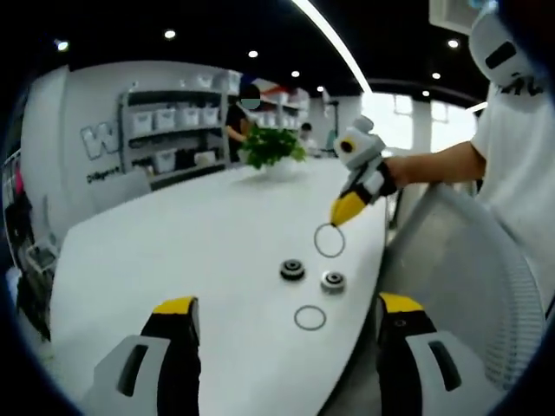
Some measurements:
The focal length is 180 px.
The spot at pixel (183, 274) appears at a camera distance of 0.313 meters.
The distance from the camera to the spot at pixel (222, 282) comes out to 0.302 meters.
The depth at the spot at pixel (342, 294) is 0.268 meters.
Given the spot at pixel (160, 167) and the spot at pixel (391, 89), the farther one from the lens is the spot at pixel (391, 89).
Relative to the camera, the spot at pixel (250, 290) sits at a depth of 0.284 meters.
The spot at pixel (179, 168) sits 2.150 meters from the camera.
